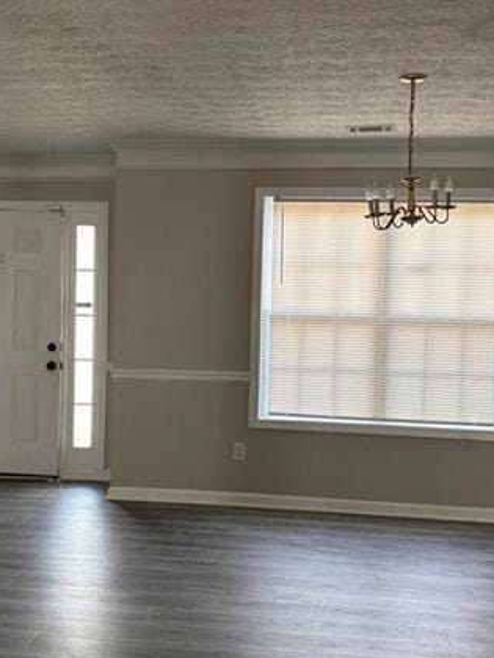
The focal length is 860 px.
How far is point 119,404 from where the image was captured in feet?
19.8

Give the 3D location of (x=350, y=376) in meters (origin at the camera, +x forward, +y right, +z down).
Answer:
(5.95, 0.71, 0.33)

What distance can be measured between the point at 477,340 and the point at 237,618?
2.85 metres

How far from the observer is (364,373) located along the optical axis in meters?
5.94

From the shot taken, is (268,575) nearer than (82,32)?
No

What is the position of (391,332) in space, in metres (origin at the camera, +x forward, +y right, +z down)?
(5.92, 0.98, 0.03)

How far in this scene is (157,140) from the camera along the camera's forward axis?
18.9 ft

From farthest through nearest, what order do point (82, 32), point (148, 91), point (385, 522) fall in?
point (385, 522) > point (148, 91) > point (82, 32)

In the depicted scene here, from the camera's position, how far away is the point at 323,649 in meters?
3.54

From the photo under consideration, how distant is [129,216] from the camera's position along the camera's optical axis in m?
6.00

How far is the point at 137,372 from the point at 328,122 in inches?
86.3

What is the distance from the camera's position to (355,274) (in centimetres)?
593

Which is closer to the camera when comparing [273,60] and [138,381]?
[273,60]

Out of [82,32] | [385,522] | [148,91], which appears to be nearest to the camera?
[82,32]

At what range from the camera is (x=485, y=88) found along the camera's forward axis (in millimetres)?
4253

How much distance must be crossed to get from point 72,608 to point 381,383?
9.29 ft

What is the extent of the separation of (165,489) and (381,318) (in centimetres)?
192

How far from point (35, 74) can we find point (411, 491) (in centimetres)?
360

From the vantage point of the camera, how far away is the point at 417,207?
15.2 ft

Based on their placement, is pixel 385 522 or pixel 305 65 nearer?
pixel 305 65

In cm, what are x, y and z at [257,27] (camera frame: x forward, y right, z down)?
(327, 4, -113)

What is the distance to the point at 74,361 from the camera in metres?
6.52

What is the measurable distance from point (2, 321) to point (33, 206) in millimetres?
922
